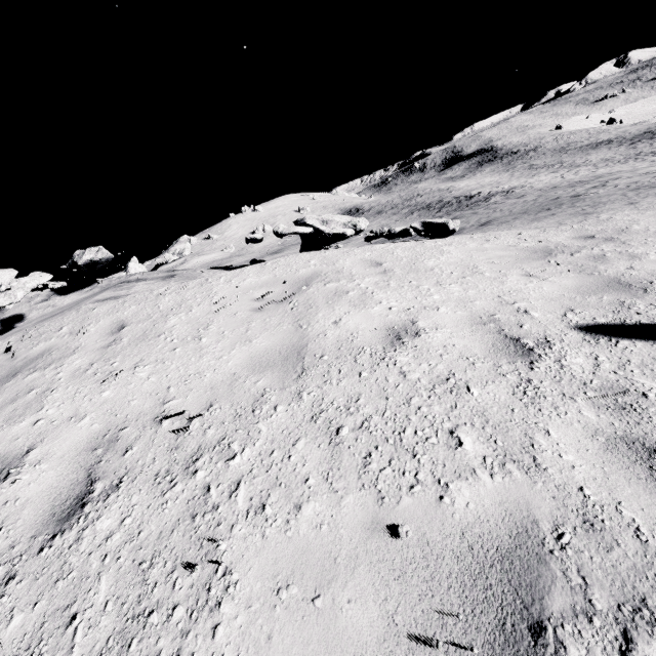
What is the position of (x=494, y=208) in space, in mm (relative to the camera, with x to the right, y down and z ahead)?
(11561, -8288, 22766)

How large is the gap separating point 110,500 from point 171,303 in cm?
337

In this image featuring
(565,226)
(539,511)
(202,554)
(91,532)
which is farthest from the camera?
(565,226)

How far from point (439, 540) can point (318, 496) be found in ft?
2.56

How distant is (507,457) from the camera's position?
2.12 meters

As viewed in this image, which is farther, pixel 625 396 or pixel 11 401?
pixel 11 401

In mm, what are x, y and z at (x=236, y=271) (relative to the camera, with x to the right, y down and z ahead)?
(-1692, -1049, 6051)

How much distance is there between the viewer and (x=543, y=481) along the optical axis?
197 centimetres

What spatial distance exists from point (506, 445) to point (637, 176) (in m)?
22.4

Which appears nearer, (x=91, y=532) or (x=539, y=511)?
(x=539, y=511)

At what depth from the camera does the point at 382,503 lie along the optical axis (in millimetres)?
2033

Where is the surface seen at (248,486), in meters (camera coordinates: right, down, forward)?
(-0.58, 1.16, 2.39)

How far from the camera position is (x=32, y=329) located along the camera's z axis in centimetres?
563

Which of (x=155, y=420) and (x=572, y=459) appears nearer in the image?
(x=572, y=459)

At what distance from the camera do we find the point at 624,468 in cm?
200

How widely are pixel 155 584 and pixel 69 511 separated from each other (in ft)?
3.92

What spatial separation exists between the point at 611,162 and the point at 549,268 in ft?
202

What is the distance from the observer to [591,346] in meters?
3.18

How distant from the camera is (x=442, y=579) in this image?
65.0 inches

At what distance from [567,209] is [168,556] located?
1327 centimetres

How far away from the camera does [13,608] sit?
2.12m

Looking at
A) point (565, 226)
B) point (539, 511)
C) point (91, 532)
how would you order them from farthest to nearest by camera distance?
point (565, 226), point (91, 532), point (539, 511)

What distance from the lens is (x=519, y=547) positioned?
1673 mm
